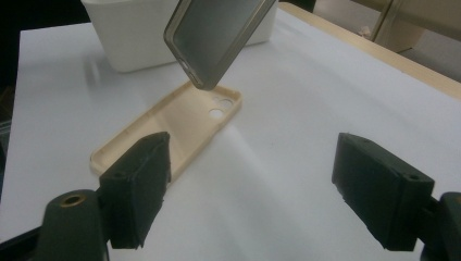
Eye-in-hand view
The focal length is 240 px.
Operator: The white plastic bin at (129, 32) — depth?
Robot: 295 mm
